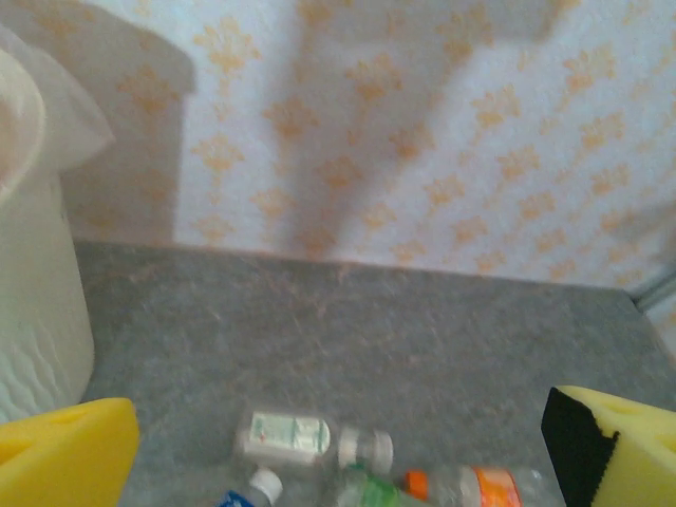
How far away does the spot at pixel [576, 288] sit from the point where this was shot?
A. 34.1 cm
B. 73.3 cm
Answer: B. 73.3 cm
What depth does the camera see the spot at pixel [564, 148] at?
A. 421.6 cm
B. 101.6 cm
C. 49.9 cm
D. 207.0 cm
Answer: C. 49.9 cm
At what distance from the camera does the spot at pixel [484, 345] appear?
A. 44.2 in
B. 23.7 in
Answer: B. 23.7 in
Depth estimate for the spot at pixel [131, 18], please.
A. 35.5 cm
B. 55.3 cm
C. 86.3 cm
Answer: A. 35.5 cm
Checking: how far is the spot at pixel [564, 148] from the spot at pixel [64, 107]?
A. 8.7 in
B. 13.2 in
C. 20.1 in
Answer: C. 20.1 in
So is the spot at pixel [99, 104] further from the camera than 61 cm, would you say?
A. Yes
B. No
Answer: B. No
